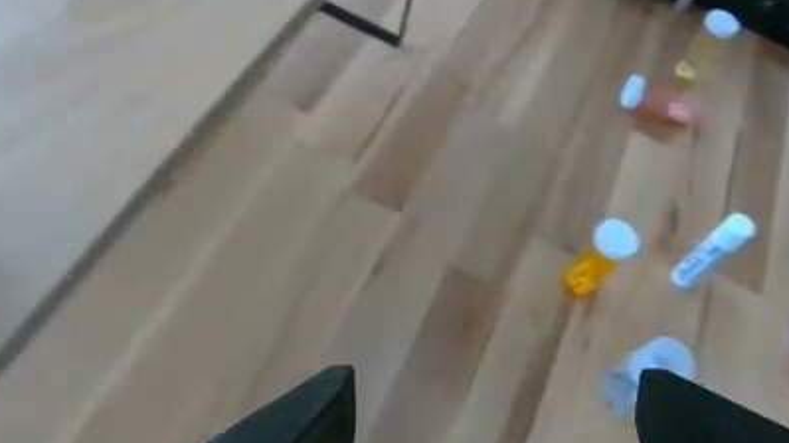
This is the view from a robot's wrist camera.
Operator: To swap the white cap at (x=615, y=240) and the white bottle at (x=734, y=232), which way should someone at the camera slide the white cap at (x=615, y=240), right or left?
Robot: right
Operator: Looking at the front of a transparency of this image, is the white bottle at (x=734, y=232) on the left or right of the white cap at (x=615, y=240)?
Robot: right
